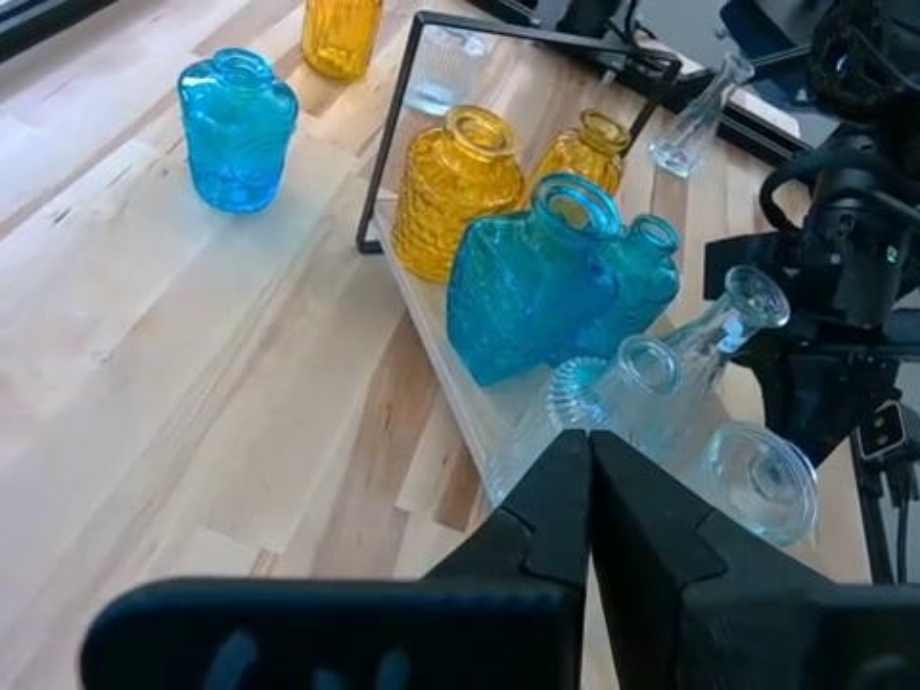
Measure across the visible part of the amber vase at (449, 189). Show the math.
True size ~ 10.7 cm
Endpoints: (395, 247), (509, 126)
Apparent size = sqrt((509 - 395)**2 + (247 - 126)**2) = 166 px
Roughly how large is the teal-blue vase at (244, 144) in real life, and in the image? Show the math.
True size ~ 10.1 cm
Endpoints: (229, 48), (255, 209)
Apparent size = sqrt((255 - 229)**2 + (209 - 48)**2) = 163 px
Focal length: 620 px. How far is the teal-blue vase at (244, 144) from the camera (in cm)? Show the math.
Depth = focal length * true size / apparent size = 620 * 10.1 / 163 = 38.4 cm
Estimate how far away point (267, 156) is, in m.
0.405
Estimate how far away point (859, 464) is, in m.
0.539
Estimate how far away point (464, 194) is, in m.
0.356
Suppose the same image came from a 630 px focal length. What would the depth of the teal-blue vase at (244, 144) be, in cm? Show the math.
Depth = focal length * true size / apparent size = 630 * 10.1 / 163 = 39.0 cm
